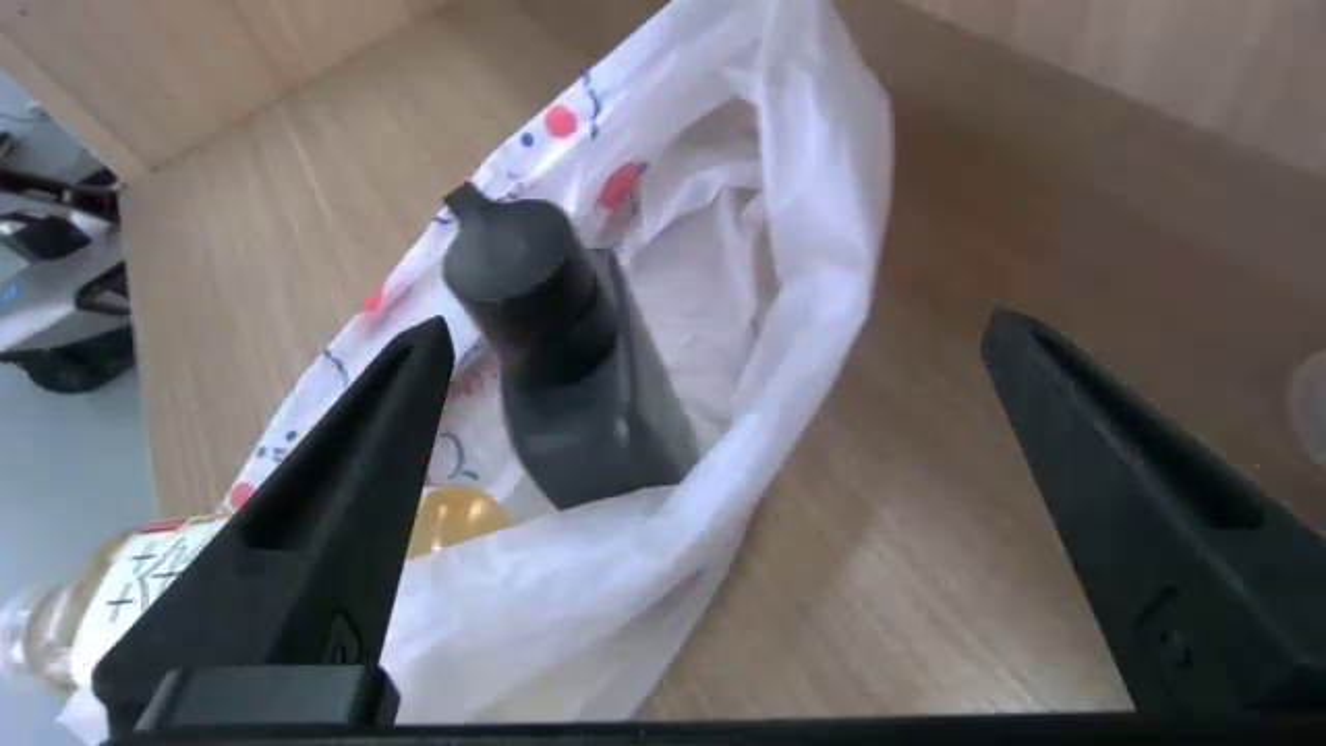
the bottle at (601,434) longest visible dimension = 8.4 cm.
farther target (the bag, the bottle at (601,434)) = The bag.
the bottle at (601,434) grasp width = 4.1 cm.
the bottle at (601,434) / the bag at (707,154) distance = 18.0 cm.
